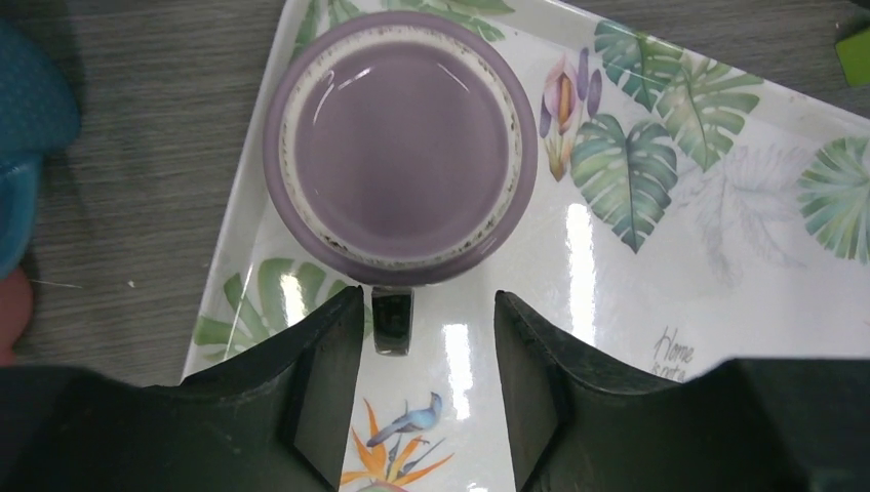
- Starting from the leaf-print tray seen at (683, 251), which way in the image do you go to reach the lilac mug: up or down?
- up
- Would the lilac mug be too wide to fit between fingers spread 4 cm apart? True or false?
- true
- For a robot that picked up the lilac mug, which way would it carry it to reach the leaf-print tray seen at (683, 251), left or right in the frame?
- right
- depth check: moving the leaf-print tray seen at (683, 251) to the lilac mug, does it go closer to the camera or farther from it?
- closer
